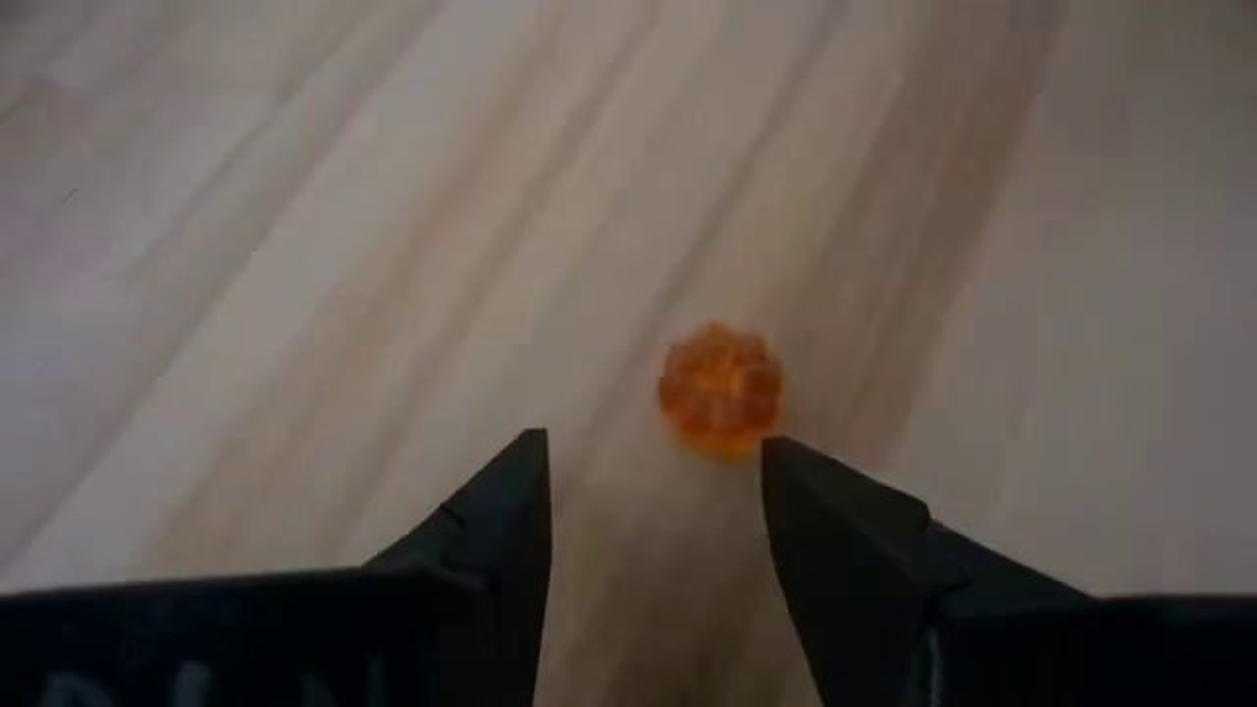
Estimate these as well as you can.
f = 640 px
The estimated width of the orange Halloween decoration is 1in.
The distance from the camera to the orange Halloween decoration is 5in.
